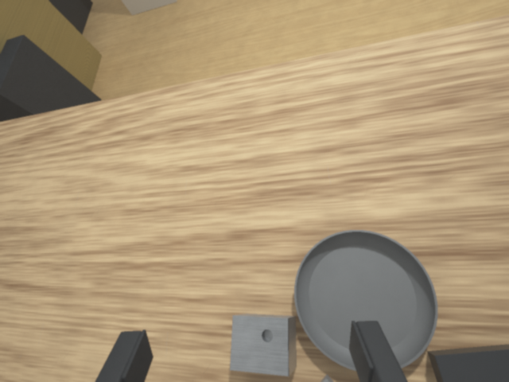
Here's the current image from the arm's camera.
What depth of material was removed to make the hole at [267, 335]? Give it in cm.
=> 1.1
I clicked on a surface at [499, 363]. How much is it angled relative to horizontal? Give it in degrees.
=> 0
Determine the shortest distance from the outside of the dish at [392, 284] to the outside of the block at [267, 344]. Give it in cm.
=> 0.6
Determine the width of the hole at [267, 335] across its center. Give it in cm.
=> 1.2
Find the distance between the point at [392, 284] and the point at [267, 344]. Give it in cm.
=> 15.4
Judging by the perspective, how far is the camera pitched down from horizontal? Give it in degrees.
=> 63
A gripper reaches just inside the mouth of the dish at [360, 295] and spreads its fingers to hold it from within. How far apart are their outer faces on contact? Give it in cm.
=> 14.1
